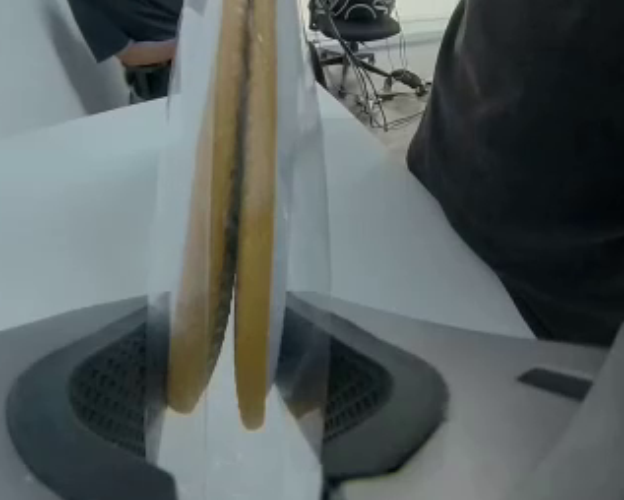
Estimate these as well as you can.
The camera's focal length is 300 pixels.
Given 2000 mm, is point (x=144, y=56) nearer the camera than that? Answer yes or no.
yes

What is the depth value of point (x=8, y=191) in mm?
272 mm

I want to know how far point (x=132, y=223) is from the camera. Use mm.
279 mm

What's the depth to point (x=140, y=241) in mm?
269 mm

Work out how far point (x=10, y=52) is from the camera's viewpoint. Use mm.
331 mm

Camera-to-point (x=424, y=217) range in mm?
314 mm

